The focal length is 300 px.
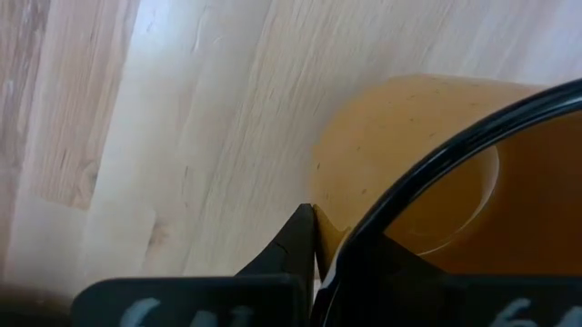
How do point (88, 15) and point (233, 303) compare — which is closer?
point (233, 303)

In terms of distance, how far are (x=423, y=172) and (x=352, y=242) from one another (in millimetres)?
24

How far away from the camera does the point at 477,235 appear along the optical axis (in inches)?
6.15

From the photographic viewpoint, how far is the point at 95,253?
224 millimetres

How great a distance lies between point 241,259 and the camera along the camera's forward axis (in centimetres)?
23.9

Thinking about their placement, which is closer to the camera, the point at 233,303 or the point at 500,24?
the point at 233,303

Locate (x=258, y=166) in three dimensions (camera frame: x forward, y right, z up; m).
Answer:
(0.216, -0.025, 0.000)

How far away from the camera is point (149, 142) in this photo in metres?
0.201

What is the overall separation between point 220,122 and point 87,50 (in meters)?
0.089

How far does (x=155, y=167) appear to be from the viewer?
0.679ft

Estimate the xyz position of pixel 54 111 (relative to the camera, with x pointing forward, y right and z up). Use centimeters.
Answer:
(18.6, -15.3, 3.6)

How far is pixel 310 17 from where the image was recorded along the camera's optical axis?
187 millimetres

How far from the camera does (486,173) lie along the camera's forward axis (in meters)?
0.156

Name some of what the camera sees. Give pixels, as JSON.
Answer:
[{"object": "yellow-amber mug", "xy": [399, 173]}]

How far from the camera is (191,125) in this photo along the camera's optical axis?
201 mm

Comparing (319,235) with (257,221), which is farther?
(257,221)

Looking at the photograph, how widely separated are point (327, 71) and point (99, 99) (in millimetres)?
150

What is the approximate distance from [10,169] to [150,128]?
0.316 feet
